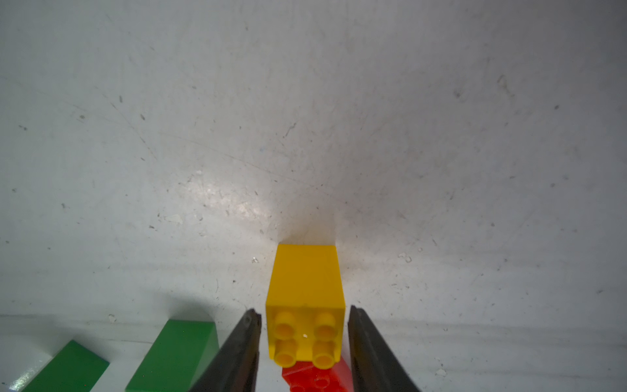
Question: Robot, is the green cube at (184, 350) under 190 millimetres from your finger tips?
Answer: yes

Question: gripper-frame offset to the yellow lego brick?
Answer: 0 millimetres left, 12 millimetres up, 2 millimetres back

